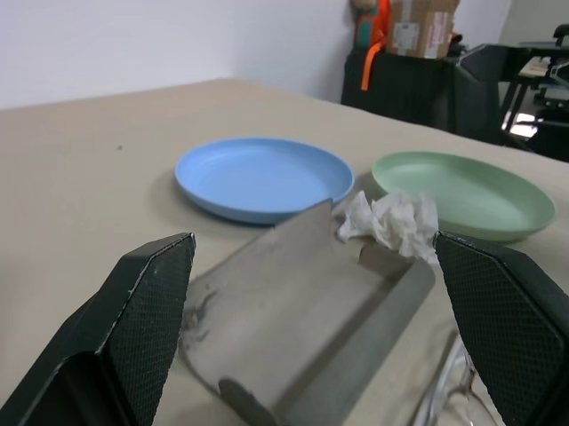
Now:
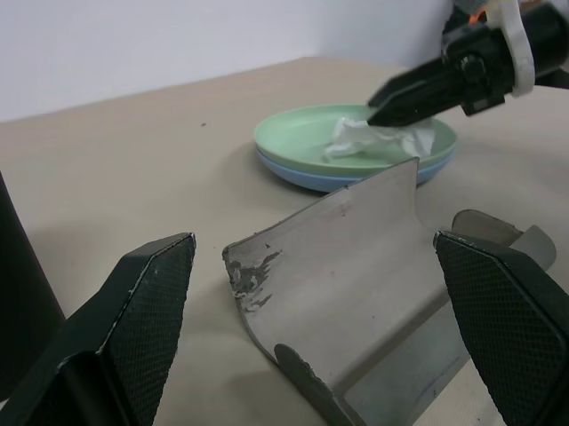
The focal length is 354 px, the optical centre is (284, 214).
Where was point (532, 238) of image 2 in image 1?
[418, 268]
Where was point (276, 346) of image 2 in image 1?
[221, 379]
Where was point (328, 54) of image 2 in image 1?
[242, 79]
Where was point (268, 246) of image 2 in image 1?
[207, 286]
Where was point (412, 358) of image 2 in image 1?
[336, 378]
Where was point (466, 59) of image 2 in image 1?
moved
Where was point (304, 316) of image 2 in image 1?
[239, 346]
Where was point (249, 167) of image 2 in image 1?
[173, 197]
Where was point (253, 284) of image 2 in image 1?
[194, 322]
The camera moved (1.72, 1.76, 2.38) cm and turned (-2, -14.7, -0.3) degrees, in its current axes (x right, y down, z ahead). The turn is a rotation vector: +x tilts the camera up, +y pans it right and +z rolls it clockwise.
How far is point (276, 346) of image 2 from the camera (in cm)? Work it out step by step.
Same point in image 1: (221, 379)
Lens distortion: small
Corrected for the turn = (221, 379) rotated by (2, 14.7, 0.3) degrees = (312, 362)
Disparity in x = 312 - 276 = 36 px
Pixels from centre = 312 - 284 = 28 px
Depth = (focal length × move right - pixels from centre × move ahead) / disparity = (354 × 1.72 - 28 × 2.38) / 36 = (608.88 - 66.64) / 36 = 542.24 / 36 = 15.1 cm
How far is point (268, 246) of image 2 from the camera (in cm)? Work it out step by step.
Same point in image 1: (207, 286)
Lens distortion: small
Corrected for the turn = (207, 286) rotated by (2, 14.7, 0.3) degrees = (299, 272)
Disparity in x = 299 - 268 = 31 px
Pixels from centre = 299 - 284 = 15 px
Depth = (focal length × move right - pixels from centre × move ahead) / disparity = (354 × 1.72 - 15 × 2.38) / 31 = (608.88 - 35.7) / 31 = 573.18 / 31 = 18.5 cm
